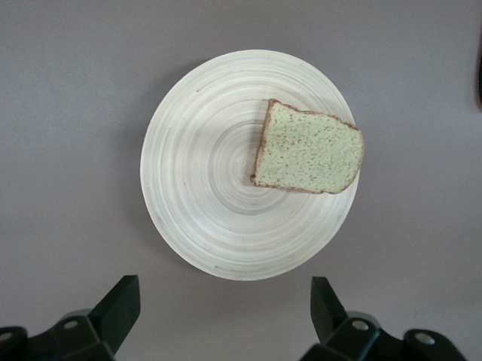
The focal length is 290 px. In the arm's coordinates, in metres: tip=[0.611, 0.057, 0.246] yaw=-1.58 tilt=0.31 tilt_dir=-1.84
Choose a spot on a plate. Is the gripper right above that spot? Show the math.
Plate: pixel (236, 229)
Going straight down, the gripper lands at: (184, 205)
Offset right in the picture: about 0.071 m
Offset up in the picture: about -0.043 m
Picture right, in the arm's axes = (cos(yaw), sin(yaw)) = (cos(-1.58), sin(-1.58)) = (-0.009, -1.000)
Picture up, in the arm's axes = (-sin(yaw), cos(yaw)) = (1.000, -0.009)
Move = offset right * picture right + offset up * picture up = 0.071 * (-0.009, -1.000) + (-0.043) * (1.000, -0.009) = (-0.044, -0.071) m
New position = tip + move = (0.611, 0.057) + (-0.044, -0.071) = (0.567, -0.014) m
Length of the move = sqrt((-0.044)^2 + (-0.071)^2) = 0.084 m
Lined up (within 0.02 m)? 0.084 >= 0.02, so no
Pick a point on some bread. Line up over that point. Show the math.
Bread: pixel (310, 150)
Going straight down, the gripper lands at: (184, 205)
Offset right in the picture: about 0.170 m
Offset up in the picture: about 0.066 m
Picture right, in the arm's axes = (cos(yaw), sin(yaw)) = (cos(-1.58), sin(-1.58)) = (-0.009, -1.000)
Picture up, in the arm's axes = (-sin(yaw), cos(yaw)) = (1.000, -0.009)
Move = offset right * picture right + offset up * picture up = 0.170 * (-0.009, -1.000) + 0.066 * (1.000, -0.009) = (0.064, -0.171) m
New position = tip + move = (0.611, 0.057) + (0.064, -0.171) = (0.675, -0.114) m
Length of the move = sqrt(0.064^2 + (-0.171)^2) = 0.183 m
Lined up to begin with (within 0.02 m)? 0.183 >= 0.02, so no
